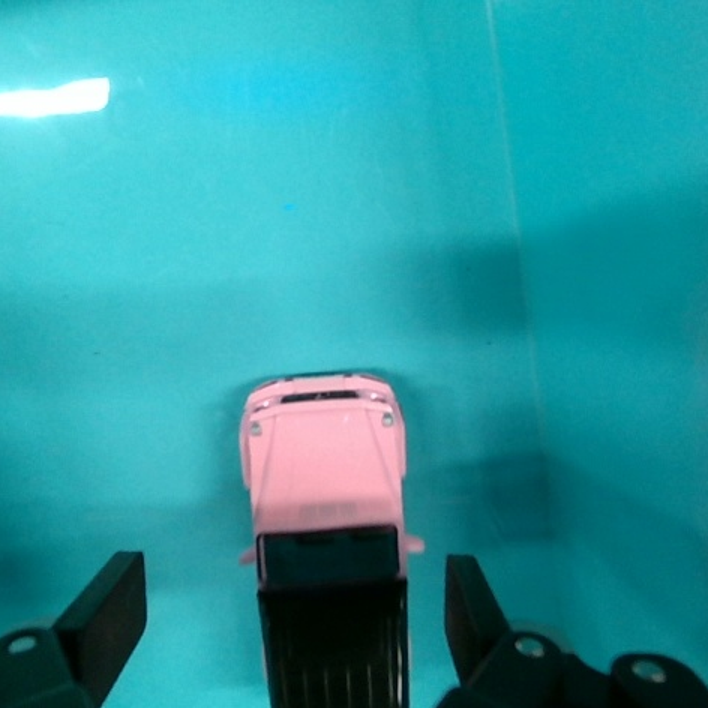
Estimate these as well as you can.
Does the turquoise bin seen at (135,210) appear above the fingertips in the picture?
Yes.
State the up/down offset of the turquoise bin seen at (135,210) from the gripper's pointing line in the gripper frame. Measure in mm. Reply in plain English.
That's 105 mm up, gripper frame.
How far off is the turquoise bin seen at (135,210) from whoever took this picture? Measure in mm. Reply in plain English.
Depth: 181 mm.
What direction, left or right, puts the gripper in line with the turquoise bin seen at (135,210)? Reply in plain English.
For the turquoise bin seen at (135,210), it's left.
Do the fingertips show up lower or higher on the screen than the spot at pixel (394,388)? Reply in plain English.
The fingertips are lower in the shot.
